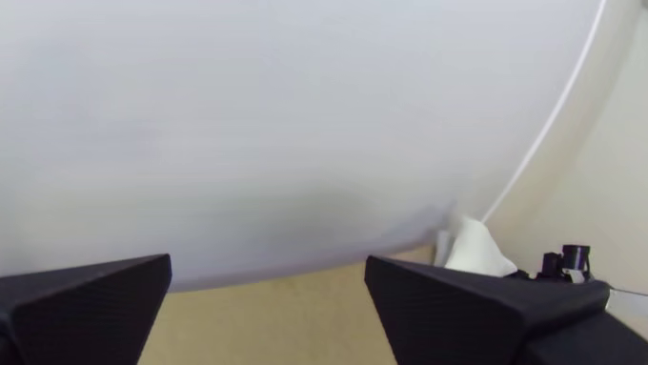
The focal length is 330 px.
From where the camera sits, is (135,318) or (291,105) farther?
(291,105)

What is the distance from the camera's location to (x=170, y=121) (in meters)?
0.362

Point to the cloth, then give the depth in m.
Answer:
(476, 249), 0.694 m

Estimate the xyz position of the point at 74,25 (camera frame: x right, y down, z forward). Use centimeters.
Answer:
(-23.7, -15.9, 22.6)

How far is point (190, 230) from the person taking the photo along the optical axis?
0.502 meters

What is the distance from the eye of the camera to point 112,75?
0.286m

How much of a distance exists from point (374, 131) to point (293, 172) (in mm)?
151

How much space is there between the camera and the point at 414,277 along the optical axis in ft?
0.263

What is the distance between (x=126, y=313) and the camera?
2.71 inches

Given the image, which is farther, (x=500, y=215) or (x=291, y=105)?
(x=500, y=215)

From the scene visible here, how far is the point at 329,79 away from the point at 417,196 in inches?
16.84

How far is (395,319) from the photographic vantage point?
0.087 metres

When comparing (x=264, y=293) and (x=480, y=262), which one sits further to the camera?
(x=480, y=262)

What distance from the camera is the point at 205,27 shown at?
1.000 feet

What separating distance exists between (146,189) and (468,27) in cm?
56.8

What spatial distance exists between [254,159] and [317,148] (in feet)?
0.333

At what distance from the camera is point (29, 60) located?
0.216m

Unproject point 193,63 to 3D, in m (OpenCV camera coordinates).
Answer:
(-0.141, -0.134, 0.327)
